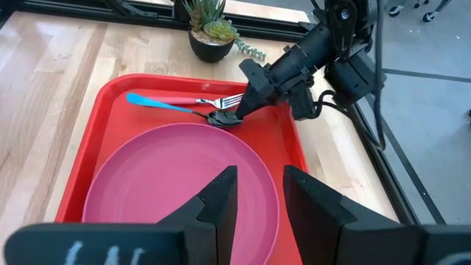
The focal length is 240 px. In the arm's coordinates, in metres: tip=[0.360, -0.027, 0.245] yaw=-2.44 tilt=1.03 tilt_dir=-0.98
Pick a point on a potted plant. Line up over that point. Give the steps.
Potted plant: at (213, 35)
Spot straight below the gripper: below the picture
Error right in the picture ≈ -0.028 m
Error up in the picture ≈ 0.398 m
Picture right, in the arm's axes = (cos(yaw), sin(yaw)) = (cos(-2.44), sin(-2.44)) = (-0.764, -0.645)
Picture up, in the arm's axes = (-sin(yaw), cos(yaw)) = (0.645, -0.764)
Move = error right · picture right + error up · picture up = -0.028 · (-0.764, -0.645) + 0.398 · (0.645, -0.764) = (0.278, -0.286) m
Goal = tip + move = (0.360, -0.027) + (0.278, -0.286) = (0.638, -0.313) m
Distance to move = √(0.278² + (-0.286)²) = 0.399 m
Lined up already (within 0.02 m)? 0.399 ≥ 0.02, so no
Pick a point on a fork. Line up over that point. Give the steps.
Fork: at (223, 103)
Spot straight below the gripper: below the picture
Error right in the picture ≈ 0.005 m
Error up in the picture ≈ 0.274 m
Picture right, in the arm's axes = (cos(yaw), sin(yaw)) = (cos(-2.44), sin(-2.44)) = (-0.764, -0.645)
Picture up, in the arm's axes = (-sin(yaw), cos(yaw)) = (0.645, -0.764)
Move = error right · picture right + error up · picture up = 0.005 · (-0.764, -0.645) + 0.274 · (0.645, -0.764) = (0.173, -0.213) m
Goal = tip + move = (0.360, -0.027) + (0.173, -0.213) = (0.533, -0.240) m
Distance to move = √(0.173² + (-0.213)²) = 0.274 m
Lined up already (within 0.02 m)? 0.274 ≥ 0.02, so no
